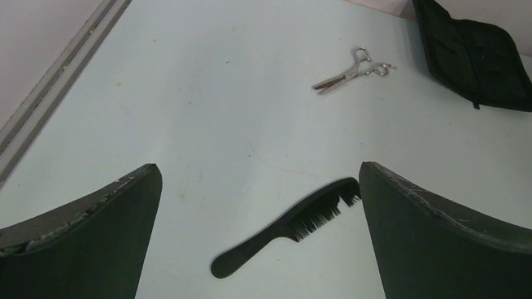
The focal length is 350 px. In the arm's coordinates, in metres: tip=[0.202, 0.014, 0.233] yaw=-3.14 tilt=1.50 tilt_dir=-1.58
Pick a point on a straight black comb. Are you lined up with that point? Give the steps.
Straight black comb: at (314, 211)
Going straight down, the gripper lands at: (215, 287)
Gap right in the picture: about 0.106 m
Gap up in the picture: about 0.086 m
Picture right, in the arm's axes = (cos(yaw), sin(yaw)) = (cos(-3.14), sin(-3.14)) = (-1.000, -0.002)
Picture up, in the arm's axes = (-sin(yaw), cos(yaw)) = (0.002, -1.000)
Move = gap right * picture right + gap up * picture up = 0.106 * (-1.000, -0.002) + 0.086 * (0.002, -1.000) = (-0.106, -0.086) m
Goal = tip + move = (0.202, 0.014) + (-0.106, -0.086) = (0.096, -0.072) m
Distance to move = sqrt((-0.106)^2 + (-0.086)^2) = 0.136 m
Lined up (within 0.02 m)? 0.136 >= 0.02, so no
